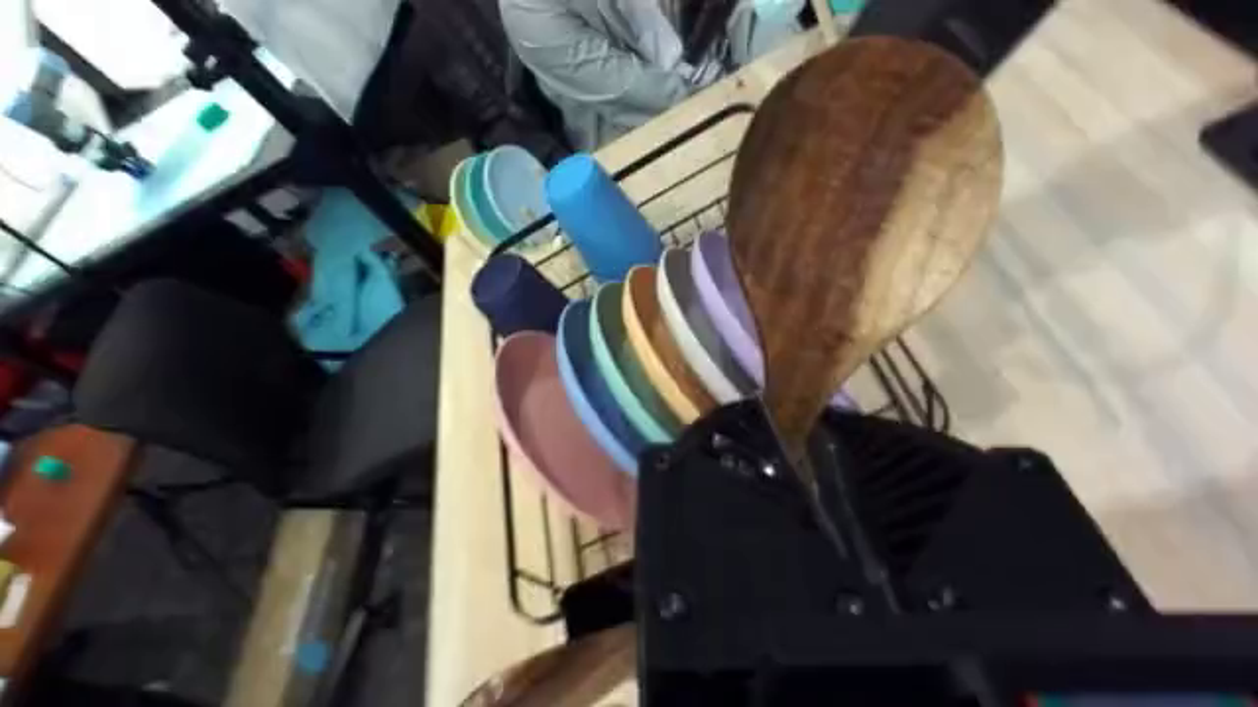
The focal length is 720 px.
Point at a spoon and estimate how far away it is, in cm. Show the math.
Position in the image: (856, 218)
Endpoints: (750, 309), (968, 69)
Span in pixels = sqrt((968 - 750)**2 + (309 - 69)**2) = 324 px
Actual span ~ 8.0 cm
Distance = focal length * actual span / span in pixels = 720 * 8.0 / 324 = 17.8 cm
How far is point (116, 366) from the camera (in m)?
1.33
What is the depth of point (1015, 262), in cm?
54.0
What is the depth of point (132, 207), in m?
1.70
